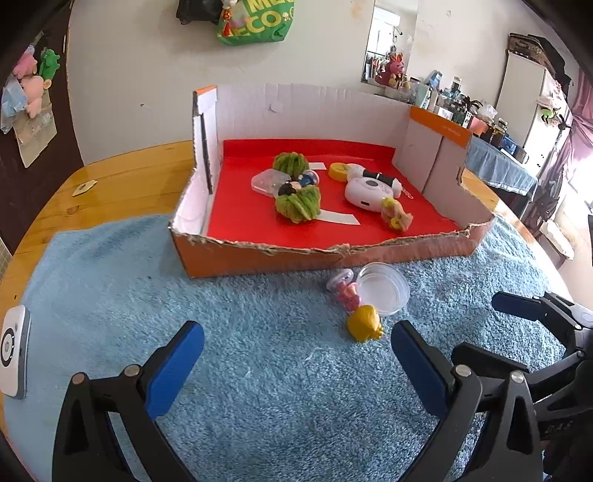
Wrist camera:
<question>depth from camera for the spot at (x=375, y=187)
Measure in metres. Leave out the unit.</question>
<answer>0.210</answer>
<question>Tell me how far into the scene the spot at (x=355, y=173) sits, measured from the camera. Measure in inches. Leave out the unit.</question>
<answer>9.5</answer>
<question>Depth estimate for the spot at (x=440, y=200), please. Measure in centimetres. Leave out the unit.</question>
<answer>23.7</answer>
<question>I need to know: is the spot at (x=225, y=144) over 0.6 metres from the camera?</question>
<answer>no</answer>
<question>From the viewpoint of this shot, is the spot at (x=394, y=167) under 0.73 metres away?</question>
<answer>yes</answer>
